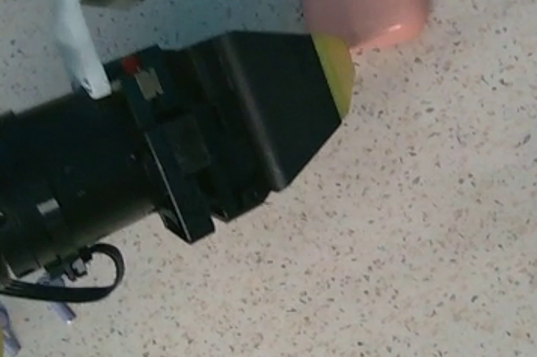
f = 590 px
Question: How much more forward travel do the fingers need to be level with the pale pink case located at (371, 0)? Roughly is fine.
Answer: 8in.

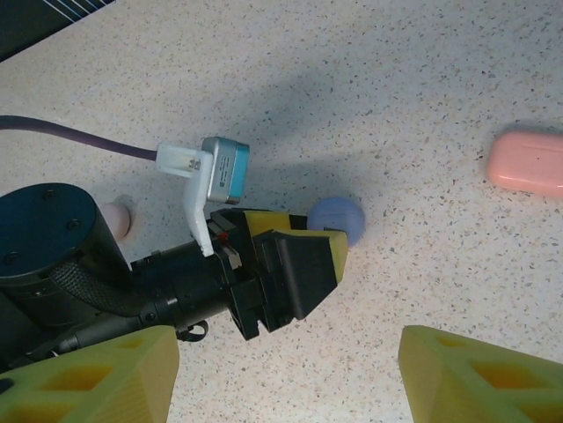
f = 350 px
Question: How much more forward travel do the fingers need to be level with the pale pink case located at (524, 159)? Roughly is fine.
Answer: 7in.

